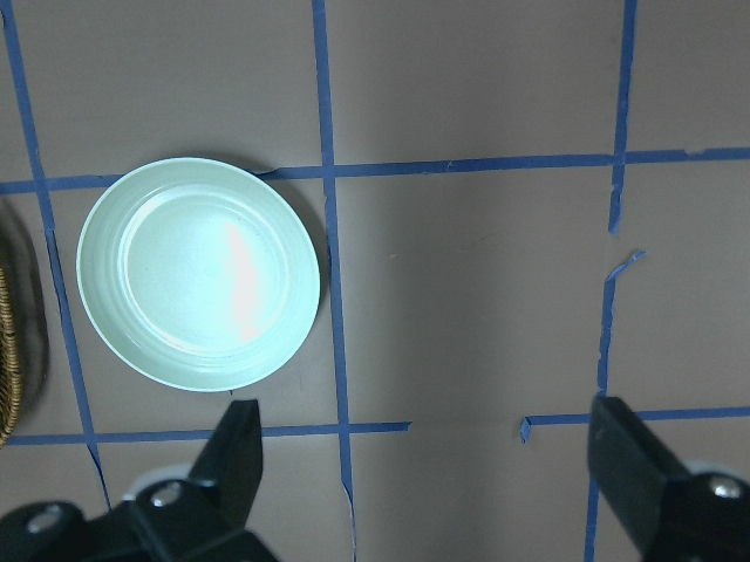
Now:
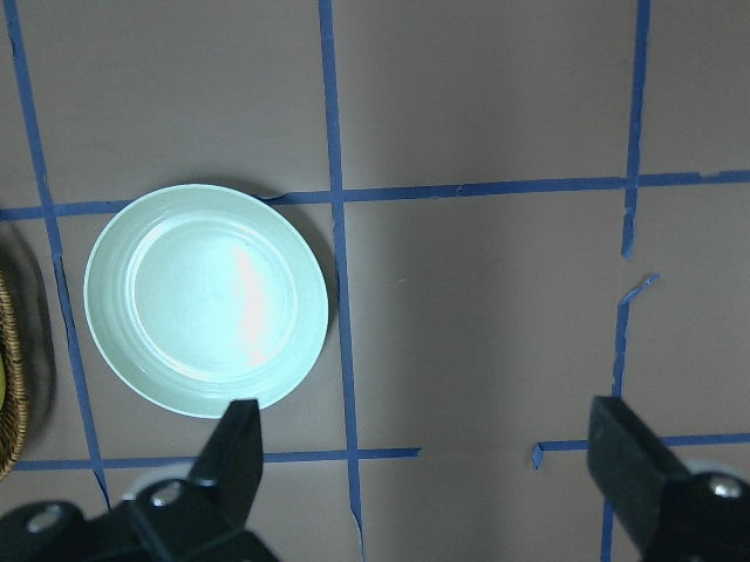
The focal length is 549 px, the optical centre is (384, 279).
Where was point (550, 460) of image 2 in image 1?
[537, 434]
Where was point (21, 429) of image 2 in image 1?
[15, 402]
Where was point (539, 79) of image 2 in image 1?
[529, 55]
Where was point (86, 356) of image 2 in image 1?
[78, 330]
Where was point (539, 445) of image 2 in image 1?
[527, 419]
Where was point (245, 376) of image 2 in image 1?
[237, 350]
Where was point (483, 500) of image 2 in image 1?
[471, 473]
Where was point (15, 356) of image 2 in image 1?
[9, 329]
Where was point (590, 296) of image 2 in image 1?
[577, 272]
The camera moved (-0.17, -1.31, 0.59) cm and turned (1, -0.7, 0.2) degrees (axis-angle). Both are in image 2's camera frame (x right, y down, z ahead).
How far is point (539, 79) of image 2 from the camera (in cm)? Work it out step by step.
In image 1: (529, 55)
Lens distortion: small
Without the rotation = (529, 55) rotated by (-1, 0.7, -0.2) degrees = (534, 65)
Disparity in y = 65 - 79 = -14 px
Pixels from centre = 65 - 279 = -214 px
Depth = (focal length * move down - pixels from centre * move ahead) / disparity = (549 * (-1.31) - (-214) * 0.59) / (-14) = (-719.19 - (-126.26)) / (-14) = -592.93 / (-14) = 42.4 cm
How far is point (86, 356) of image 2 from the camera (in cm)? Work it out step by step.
In image 1: (78, 330)
Lens distortion: small
Without the rotation = (78, 330) rotated by (-1, 0.7, -0.2) degrees = (86, 340)
Disparity in y = 340 - 356 = -16 px
Pixels from centre = 340 - 279 = 61 px
Depth = (focal length * move down - pixels from centre * move ahead) / disparity = (549 * (-1.31) - 61 * 0.59) / (-16) = (-719.19 - 35.99) / (-16) = -755.18 / (-16) = 47.2 cm
